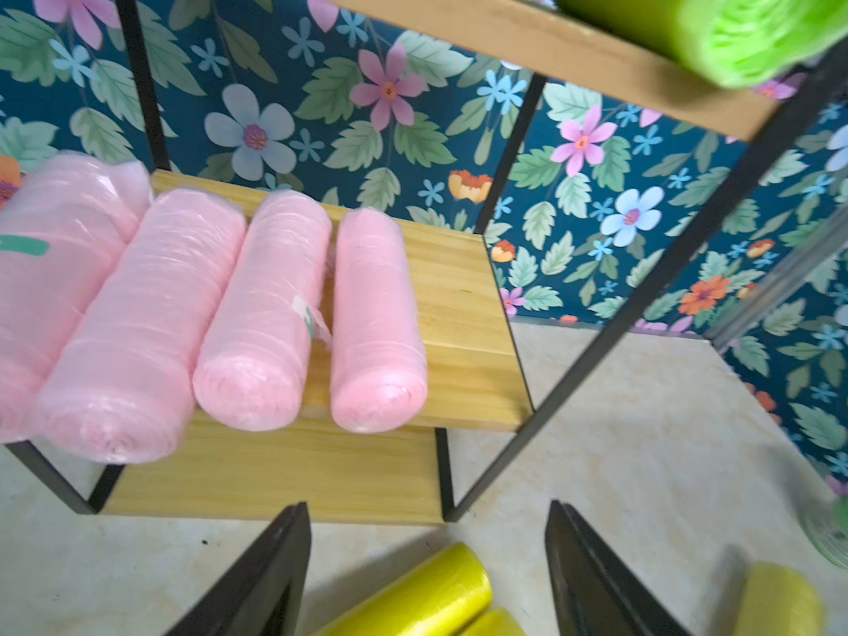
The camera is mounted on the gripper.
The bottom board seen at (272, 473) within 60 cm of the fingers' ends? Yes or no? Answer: yes
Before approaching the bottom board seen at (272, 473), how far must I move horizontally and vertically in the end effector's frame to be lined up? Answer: 14.6 cm left and 17.3 cm down
